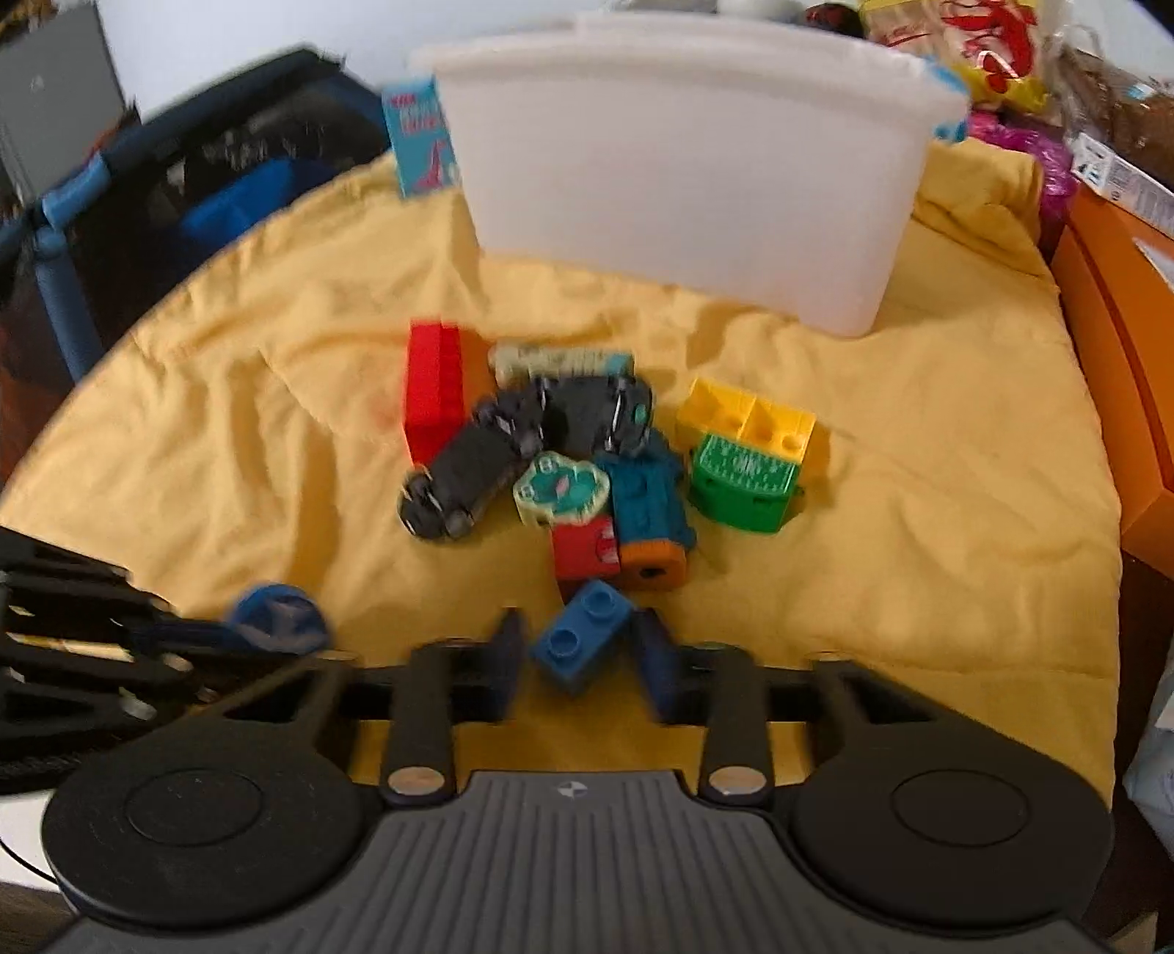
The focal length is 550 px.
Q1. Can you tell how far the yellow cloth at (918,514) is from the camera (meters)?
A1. 0.182 m.

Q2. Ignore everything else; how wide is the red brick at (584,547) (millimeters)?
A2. I'd estimate 21 mm.

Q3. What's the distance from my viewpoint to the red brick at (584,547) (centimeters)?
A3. Around 17.4 cm.

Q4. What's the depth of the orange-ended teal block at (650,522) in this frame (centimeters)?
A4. 17.7 cm, roughly.

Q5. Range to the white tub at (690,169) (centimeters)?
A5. Maybe 21.6 cm.

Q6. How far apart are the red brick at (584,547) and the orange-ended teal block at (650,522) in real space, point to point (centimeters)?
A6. I get 2.3 cm.

